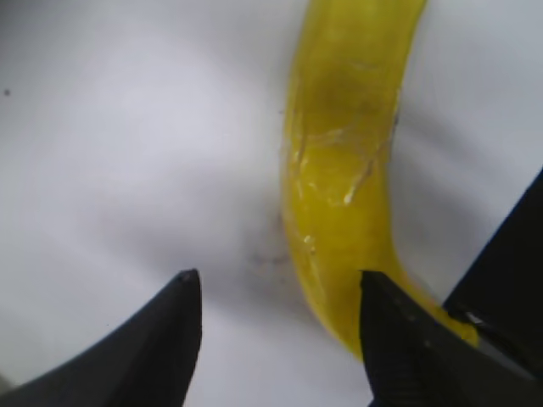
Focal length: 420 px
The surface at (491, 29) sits 12.9 centimetres from the camera.
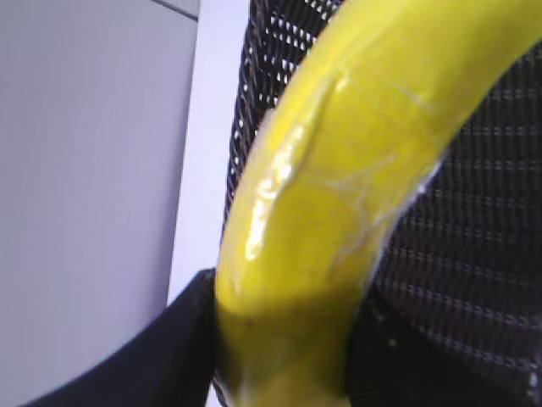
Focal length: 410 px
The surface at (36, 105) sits 55.4 centimetres from the camera.
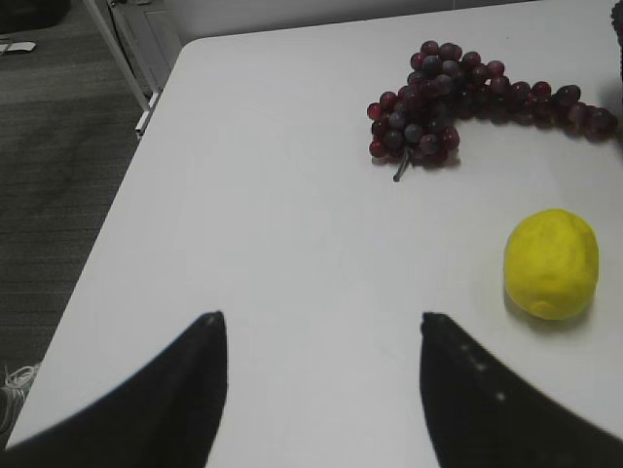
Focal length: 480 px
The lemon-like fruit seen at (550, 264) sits 31.0 centimetres from the camera.
